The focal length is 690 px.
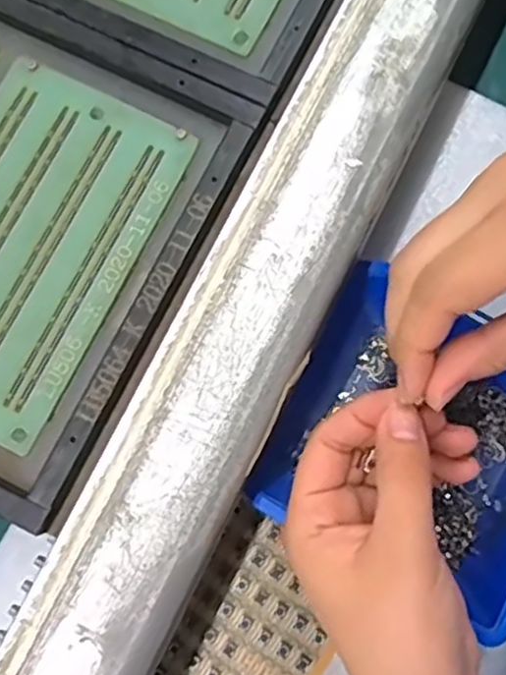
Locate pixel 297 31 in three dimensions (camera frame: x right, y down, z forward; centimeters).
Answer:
(1.8, -12.2, 27.1)

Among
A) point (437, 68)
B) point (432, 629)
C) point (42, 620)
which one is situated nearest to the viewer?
point (432, 629)

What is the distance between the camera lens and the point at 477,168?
1.196ft

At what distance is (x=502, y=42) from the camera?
1.274 feet

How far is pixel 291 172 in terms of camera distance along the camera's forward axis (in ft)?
0.861

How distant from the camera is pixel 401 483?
8.55 inches

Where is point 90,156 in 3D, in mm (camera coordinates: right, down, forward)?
(-65, -73, 279)

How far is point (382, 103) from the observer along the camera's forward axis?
10.40 inches

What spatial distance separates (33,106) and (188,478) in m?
0.163

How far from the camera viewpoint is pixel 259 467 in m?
0.336

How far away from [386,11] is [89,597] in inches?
9.72

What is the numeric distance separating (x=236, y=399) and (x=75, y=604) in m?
0.089

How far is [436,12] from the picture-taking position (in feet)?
0.882

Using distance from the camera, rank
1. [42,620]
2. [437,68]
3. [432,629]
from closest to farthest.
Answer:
1. [432,629]
2. [42,620]
3. [437,68]

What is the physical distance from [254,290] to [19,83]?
13.3cm

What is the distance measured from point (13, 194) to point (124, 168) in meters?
0.045

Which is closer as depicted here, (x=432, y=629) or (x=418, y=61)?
(x=432, y=629)

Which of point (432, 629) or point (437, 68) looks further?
point (437, 68)

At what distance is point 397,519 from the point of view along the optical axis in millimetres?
220

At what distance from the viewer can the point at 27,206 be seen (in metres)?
0.277

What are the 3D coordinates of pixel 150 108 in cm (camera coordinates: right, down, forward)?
(-4.1, -9.3, 27.8)

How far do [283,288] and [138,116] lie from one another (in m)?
0.094
